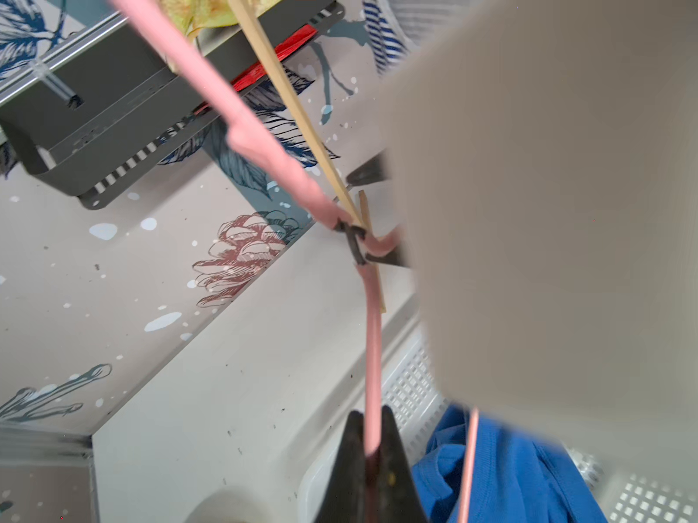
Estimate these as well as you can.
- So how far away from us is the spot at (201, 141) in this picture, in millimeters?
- 525 millimeters
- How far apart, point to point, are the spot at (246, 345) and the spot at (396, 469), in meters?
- 0.553 meters
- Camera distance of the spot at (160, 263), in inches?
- 22.5 inches
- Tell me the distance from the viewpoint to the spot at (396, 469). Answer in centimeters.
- 7.0 centimeters
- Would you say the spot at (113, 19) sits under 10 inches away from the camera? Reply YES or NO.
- NO
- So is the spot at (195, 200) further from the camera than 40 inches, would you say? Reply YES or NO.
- NO
